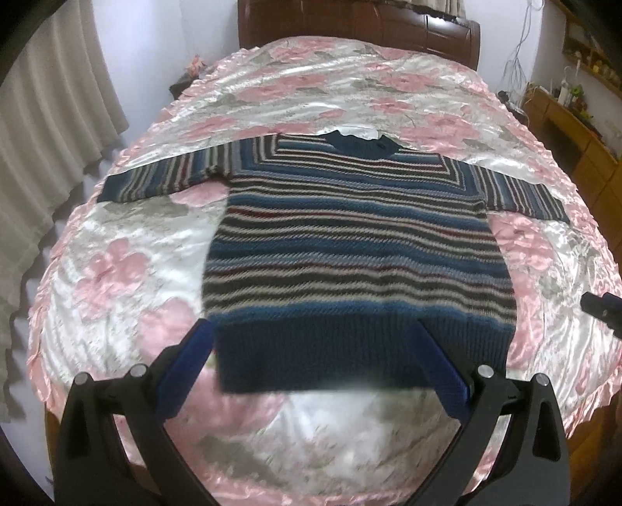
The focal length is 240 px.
For pixel (x=135, y=168) and pixel (x=371, y=252), which is farther from the camera? Answer: Pixel (x=135, y=168)
What distance separates the striped sweater at (x=358, y=249) from the camera? No need to be exact. Answer: 35 cm
Please determine whether pixel (x=437, y=68) is closer to the camera than pixel (x=265, y=368). Answer yes or no. Answer: No
How far is pixel (x=350, y=284) from me, looking through this camera? No need to be exact. Answer: 32 cm
Tell me the distance between the camera and pixel (x=446, y=324). No need to be exact. Answer: 28 cm
